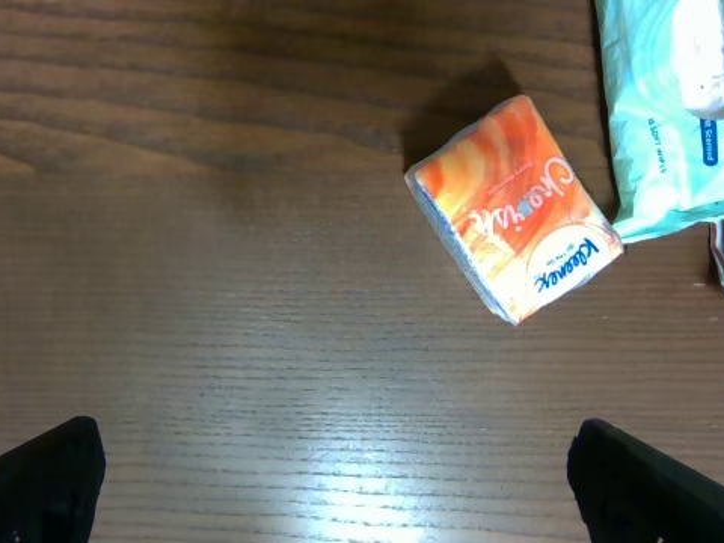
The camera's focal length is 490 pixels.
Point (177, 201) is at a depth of 8 inches.
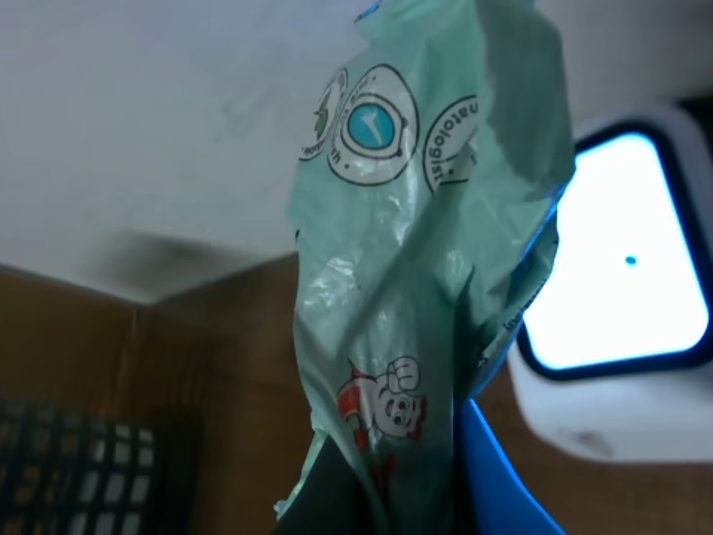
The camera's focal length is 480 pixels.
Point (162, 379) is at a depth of 26 inches.
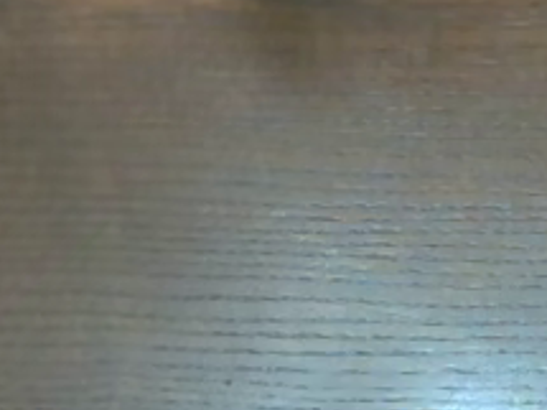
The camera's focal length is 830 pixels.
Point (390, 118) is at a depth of 8 inches.
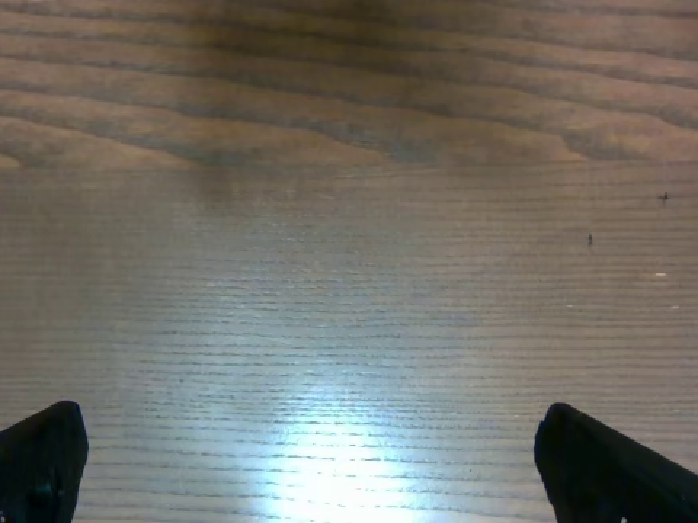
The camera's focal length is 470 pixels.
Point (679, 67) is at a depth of 9 inches.
